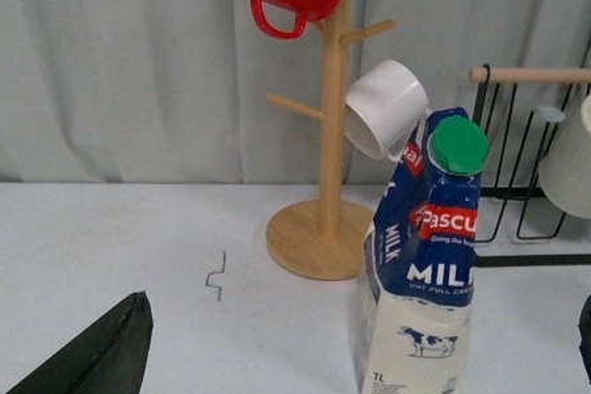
- Does the cap at x=459, y=141 lie left or right of the jaws?
- Right, I think.
- How far forward must the end effector still travel before its fingertips come level with the cap at x=459, y=141 in cm? Roughly is fine.
- Approximately 18 cm.
